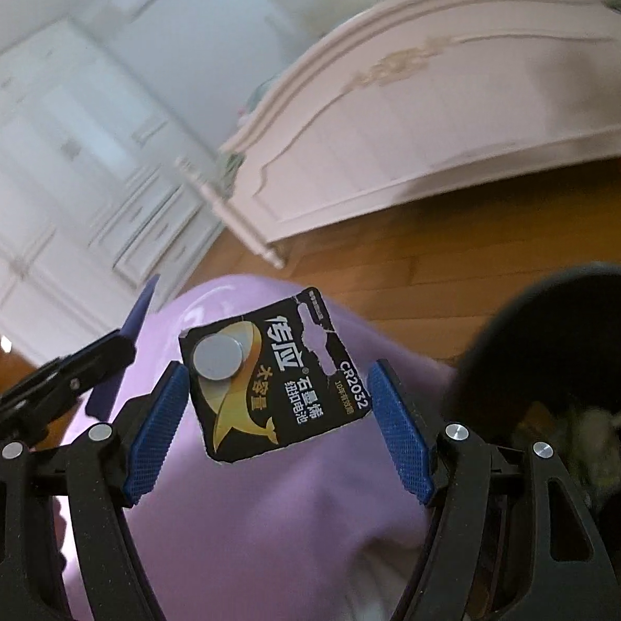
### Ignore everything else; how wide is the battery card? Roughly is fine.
approx. 0.06 m

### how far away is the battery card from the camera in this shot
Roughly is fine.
approx. 0.12 m

